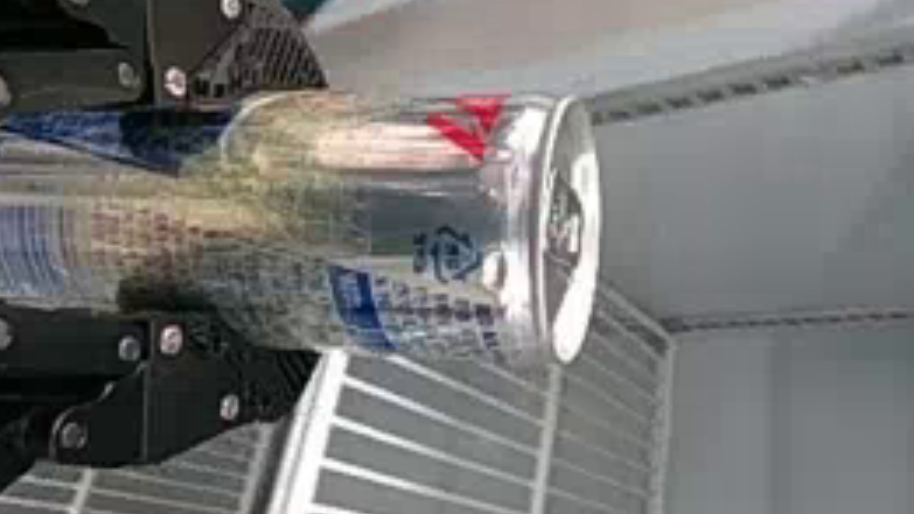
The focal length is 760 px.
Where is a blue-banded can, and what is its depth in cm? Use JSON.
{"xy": [369, 225], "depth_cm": 13.7}
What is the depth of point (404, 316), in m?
0.139
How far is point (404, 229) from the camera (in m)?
0.136
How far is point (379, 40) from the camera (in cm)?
32.1
